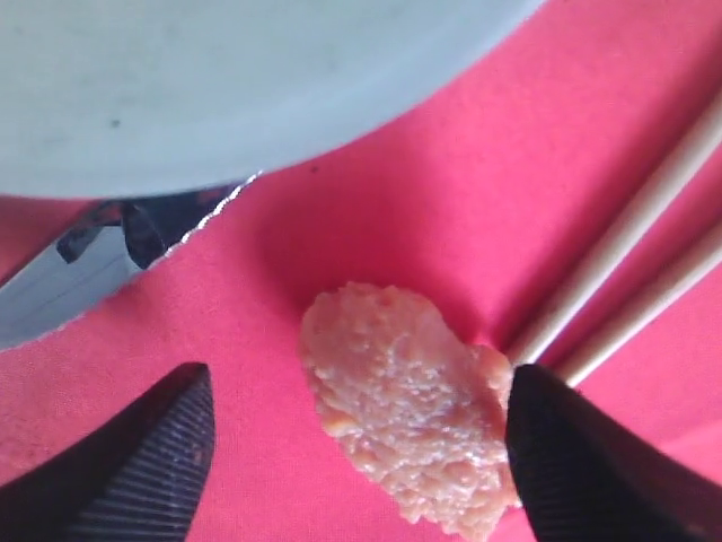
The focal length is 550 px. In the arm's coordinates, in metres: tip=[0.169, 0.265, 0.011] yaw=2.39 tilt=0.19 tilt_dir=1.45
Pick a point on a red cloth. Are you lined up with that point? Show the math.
Red cloth: pixel (371, 216)
Where the gripper would land: (366, 405)
Error right in the image ≈ 0.003 m
Error up in the image ≈ 0.034 m
Image right, in the arm's axes = (cos(yaw), sin(yaw)) = (cos(2.39), sin(2.39)) = (-0.731, 0.683)
Image up, in the arm's axes = (-sin(yaw), cos(yaw)) = (-0.683, -0.731)
Move = error right · image right + error up · image up = 0.003 · (-0.731, 0.683) + 0.034 · (-0.683, -0.731) = (-0.025, -0.023) m
Goal = tip + move = (0.169, 0.265) + (-0.025, -0.023) = (0.144, 0.242) m
Length of the move = √((-0.025)² + (-0.023)²) = 0.034 m
Lined up (within 0.02 m)? 0.034 ≥ 0.02, so no
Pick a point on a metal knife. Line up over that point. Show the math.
Metal knife: pixel (90, 265)
Where the gripper would land: (366, 405)
Error right in the image ≈ -0.056 m
Error up in the image ≈ 0.027 m
Image right, in the arm's axes = (cos(yaw), sin(yaw)) = (cos(2.39), sin(2.39)) = (-0.731, 0.683)
Image up, in the arm's axes = (-sin(yaw), cos(yaw)) = (-0.683, -0.731)
Move = error right · image right + error up · image up = -0.056 · (-0.731, 0.683) + 0.027 · (-0.683, -0.731) = (0.022, -0.058) m
Goal = tip + move = (0.169, 0.265) + (0.022, -0.058) = (0.191, 0.207) m
Length of the move = √(0.022² + (-0.058)²) = 0.062 m
Lined up before the move (within 0.02 m)? 0.062 ≥ 0.02, so no
